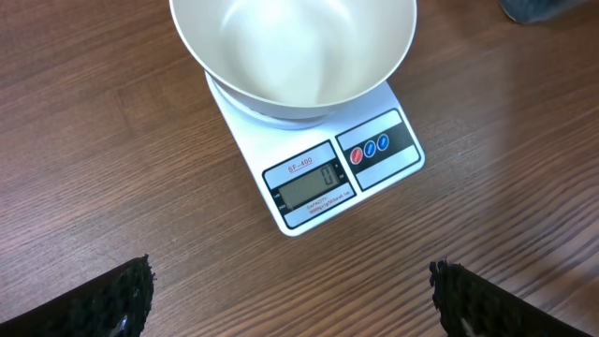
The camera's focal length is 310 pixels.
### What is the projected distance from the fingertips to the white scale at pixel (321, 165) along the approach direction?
Approximately 169mm.

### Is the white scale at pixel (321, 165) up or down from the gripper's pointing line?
Move the gripper down.

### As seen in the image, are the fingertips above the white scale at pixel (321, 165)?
No.

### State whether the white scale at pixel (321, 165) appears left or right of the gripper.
The answer is right.

